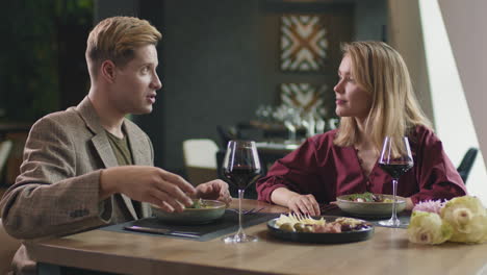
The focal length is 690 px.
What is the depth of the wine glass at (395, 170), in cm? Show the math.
Edge pixels: (391, 138), (391, 227)
Physical size ≈ 28.1 cm
Apparent size = 227 - 138 = 89 px
Depth = focal length * physical size / apparent size = 690 * 28.1 / 89 = 217.9 cm
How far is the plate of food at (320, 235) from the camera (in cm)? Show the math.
Edge pixels: (267, 225), (373, 232)
Physical size ≈ 29.3 cm
Apparent size = sqrt((373 - 267)^2 + (232 - 225)^2) = 106 px
Depth = focal length * physical size / apparent size = 690 * 29.3 / 106 = 190.7 cm
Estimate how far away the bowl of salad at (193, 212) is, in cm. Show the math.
Edge pixels: (151, 210), (225, 210)
Physical size ≈ 22.4 cm
Apparent size = 225 - 151 = 74 px
Depth = focal length * physical size / apparent size = 690 * 22.4 / 74 = 208.9 cm
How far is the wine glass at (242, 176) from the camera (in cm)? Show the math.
Edge pixels: (241, 140), (241, 243)
Physical size ≈ 28.5 cm
Apparent size = 243 - 140 = 103 px
Depth = focal length * physical size / apparent size = 690 * 28.5 / 103 = 190.9 cm
